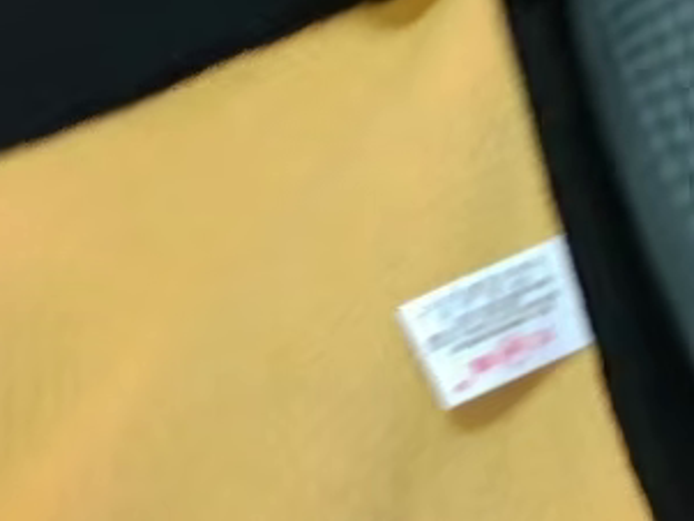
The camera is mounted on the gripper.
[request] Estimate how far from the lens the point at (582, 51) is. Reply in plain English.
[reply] It's 39.7 cm away.
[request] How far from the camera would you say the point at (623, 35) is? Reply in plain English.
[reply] About 36.7 cm.
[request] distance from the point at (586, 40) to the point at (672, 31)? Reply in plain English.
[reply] I'd say 5.6 cm.
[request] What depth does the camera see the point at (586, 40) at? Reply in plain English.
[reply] 39.4 cm from the camera.
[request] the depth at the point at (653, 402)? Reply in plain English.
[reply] About 31.1 cm.
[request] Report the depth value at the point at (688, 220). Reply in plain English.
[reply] 32.0 cm or so.
